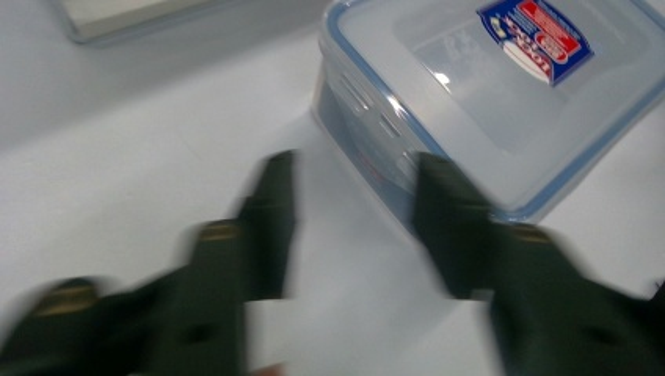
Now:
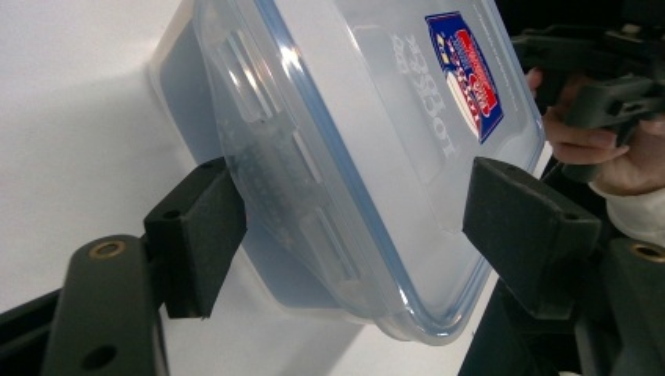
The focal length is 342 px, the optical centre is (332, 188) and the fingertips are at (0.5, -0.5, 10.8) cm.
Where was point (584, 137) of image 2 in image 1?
out of view
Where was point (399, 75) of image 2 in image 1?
[452, 62]
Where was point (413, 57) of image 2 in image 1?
[464, 45]
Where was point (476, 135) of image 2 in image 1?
[545, 81]
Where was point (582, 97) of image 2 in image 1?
out of view
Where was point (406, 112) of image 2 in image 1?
[463, 84]
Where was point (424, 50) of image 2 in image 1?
[476, 36]
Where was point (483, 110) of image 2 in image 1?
[558, 58]
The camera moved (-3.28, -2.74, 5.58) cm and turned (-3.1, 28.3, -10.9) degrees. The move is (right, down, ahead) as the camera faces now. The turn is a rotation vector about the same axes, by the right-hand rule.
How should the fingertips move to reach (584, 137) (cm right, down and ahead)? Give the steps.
In image 1: out of view, so can't triangulate
Depth ≈ 23.1 cm
Right of the camera ≈ 17.2 cm
Down from the camera ≈ -3.5 cm
From the fingertips = (right, down, depth) - fingertips = (17.2, -3.5, 23.1) - (0.5, -0.5, 10.8) = (16.7, -3.0, 12.3) cm
Is that point where the fingertips would close? no
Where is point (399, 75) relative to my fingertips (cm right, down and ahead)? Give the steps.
In image 1: (452, 62)
Lens distortion: small
Without the rotation = (452, 62) rotated by (3.1, -28.3, 10.9) degrees = (302, 57)
Disparity in x = 302 - 399 = -97 px
Pixels from centre = 302 - 332 = -30 px
Depth = (focal length * move right - pixels from centre * move ahead) / disparity = (342 * (-3.28) - (-30) * 5.58) / (-97) = (-1121.76 - (-167.4)) / (-97) = -954.36 / (-97) = 9.8 cm
Right of the camera = (x - centre x) * depth / focal length = (399 - 332) * 9.8 / 342 = 1.9 cm
Down from the camera = (y - centre y) * depth / focal length = (75 - 188) * 9.8 / 342 = -3.2 cm
From the fingertips = (right, down, depth) - fingertips = (1.9, -3.2, 9.8) - (0.5, -0.5, 10.8) = (1.4, -2.7, -1.0) cm
Is that point where the fingertips would close? no
